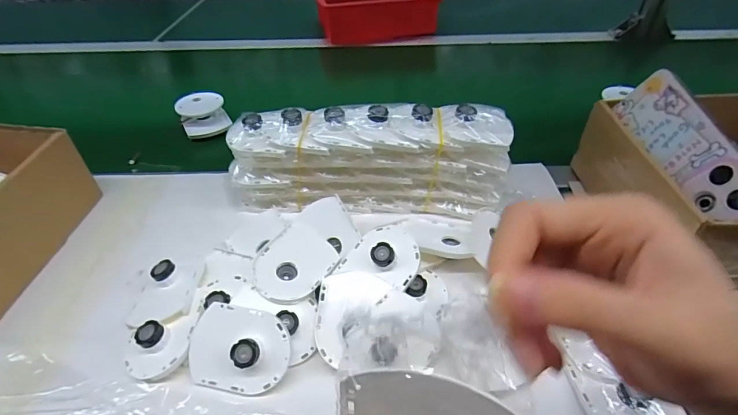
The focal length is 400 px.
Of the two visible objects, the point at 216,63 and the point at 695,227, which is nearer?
the point at 695,227

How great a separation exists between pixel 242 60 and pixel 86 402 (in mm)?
2518

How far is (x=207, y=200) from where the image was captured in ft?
1.46

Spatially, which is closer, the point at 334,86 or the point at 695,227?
the point at 695,227

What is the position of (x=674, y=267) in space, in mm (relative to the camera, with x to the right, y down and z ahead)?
(93, 18, 122)

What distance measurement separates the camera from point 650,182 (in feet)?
1.11

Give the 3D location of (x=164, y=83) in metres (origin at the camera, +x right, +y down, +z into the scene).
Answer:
(-1.256, -0.762, 2.451)

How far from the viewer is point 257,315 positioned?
0.30m

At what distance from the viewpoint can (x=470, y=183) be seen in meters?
0.39

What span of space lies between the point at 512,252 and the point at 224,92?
9.093ft

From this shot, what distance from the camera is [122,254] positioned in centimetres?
38.9

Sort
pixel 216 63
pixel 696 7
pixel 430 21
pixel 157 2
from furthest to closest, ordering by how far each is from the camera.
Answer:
pixel 216 63 → pixel 157 2 → pixel 696 7 → pixel 430 21

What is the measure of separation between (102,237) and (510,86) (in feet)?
6.45

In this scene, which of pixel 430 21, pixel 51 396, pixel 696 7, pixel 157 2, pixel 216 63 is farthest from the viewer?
pixel 216 63

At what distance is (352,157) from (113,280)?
0.812ft

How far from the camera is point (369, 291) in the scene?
322 mm

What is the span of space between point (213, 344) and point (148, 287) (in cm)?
10.4

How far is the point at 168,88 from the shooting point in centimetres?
247.1

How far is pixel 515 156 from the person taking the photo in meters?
2.12

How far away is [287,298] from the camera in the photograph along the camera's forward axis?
0.32 meters

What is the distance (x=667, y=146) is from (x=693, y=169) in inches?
1.29

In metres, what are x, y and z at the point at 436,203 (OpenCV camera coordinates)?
(0.070, -0.004, 0.415)
